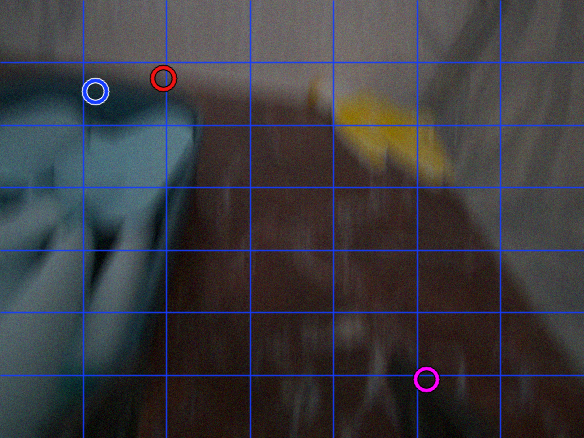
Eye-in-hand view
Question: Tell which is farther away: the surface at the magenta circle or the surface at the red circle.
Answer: surface at the red circle

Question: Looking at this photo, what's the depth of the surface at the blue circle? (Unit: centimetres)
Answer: 20.0

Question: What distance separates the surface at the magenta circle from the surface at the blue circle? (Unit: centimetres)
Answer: 28.7

